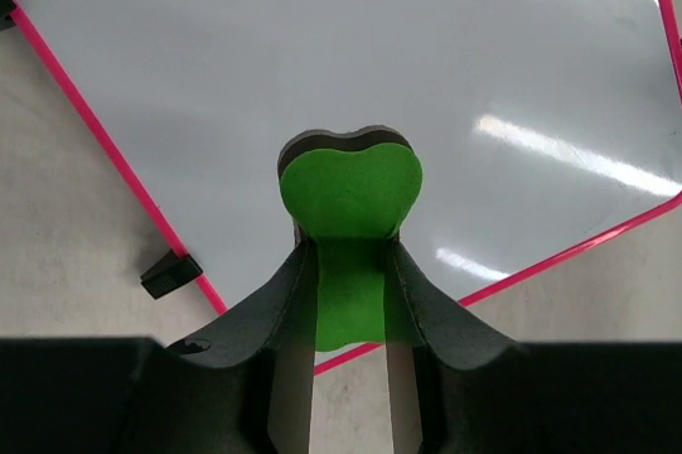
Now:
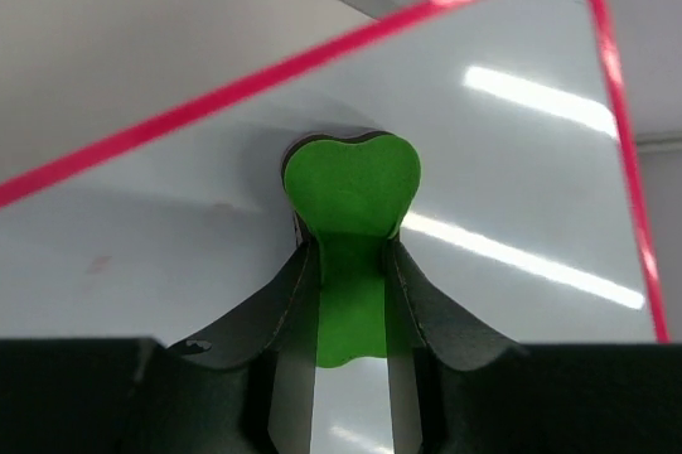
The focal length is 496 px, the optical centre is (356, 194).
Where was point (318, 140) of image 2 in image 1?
moved
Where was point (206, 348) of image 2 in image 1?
on the gripper
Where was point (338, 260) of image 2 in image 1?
moved
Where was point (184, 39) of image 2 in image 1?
out of view
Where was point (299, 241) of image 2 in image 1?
on the gripper
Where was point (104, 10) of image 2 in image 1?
out of view
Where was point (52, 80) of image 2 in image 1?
out of view
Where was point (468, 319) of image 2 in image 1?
on the gripper
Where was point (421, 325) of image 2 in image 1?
on the gripper
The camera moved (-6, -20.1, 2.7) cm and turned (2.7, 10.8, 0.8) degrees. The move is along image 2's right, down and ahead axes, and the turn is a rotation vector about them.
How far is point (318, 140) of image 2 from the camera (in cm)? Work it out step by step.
In image 1: it moved, so can't triangulate
Depth by eye ≈ 12.9 cm
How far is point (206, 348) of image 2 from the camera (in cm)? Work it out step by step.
In image 1: it moves with the camera, so can't triangulate
Depth by eye ≈ 7.2 cm
